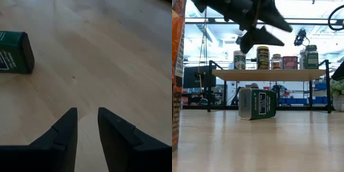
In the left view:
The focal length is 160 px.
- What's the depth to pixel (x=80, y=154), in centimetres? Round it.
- 17 centimetres
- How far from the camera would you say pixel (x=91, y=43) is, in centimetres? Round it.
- 28 centimetres
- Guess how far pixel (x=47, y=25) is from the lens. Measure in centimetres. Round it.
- 31 centimetres
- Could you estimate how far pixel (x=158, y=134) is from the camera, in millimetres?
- 193 millimetres
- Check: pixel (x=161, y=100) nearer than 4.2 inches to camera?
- no
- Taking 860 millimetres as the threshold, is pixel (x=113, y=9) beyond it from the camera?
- no
